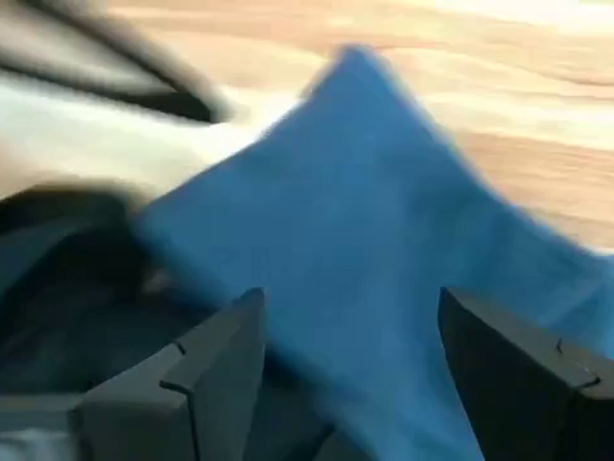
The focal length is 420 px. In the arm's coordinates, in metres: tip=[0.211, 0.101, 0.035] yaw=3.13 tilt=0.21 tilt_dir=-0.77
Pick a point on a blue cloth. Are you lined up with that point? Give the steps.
Blue cloth: at (389, 219)
Where the gripper would land: (365, 253)
Error right in the picture ~ 0.009 m
Error up in the picture ~ 0.013 m
Picture right, in the arm's axes = (cos(yaw), sin(yaw)) = (cos(3.13), sin(3.13)) = (-1.000, 0.012)
Picture up, in the arm's axes = (-sin(yaw), cos(yaw)) = (-0.012, -1.000)
Move = error right * picture right + error up * picture up = 0.009 * (-1.000, 0.012) + 0.013 * (-0.012, -1.000) = (-0.009, -0.013) m
Goal = tip + move = (0.211, 0.101) + (-0.009, -0.013) = (0.202, 0.088) m
Distance to move = sqrt((-0.009)**2 + (-0.013)**2) = 0.016 m
Lined up (within 0.02 m)? 0.016 < 0.02, so yes
